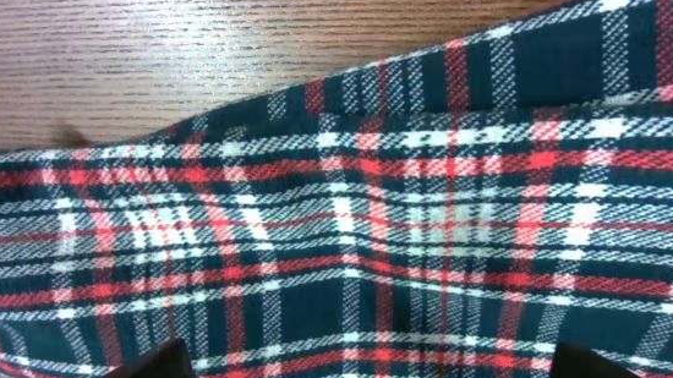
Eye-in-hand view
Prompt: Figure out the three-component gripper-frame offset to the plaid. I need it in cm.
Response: Move 3.4 centimetres right, 2.4 centimetres up and 4.3 centimetres forward.

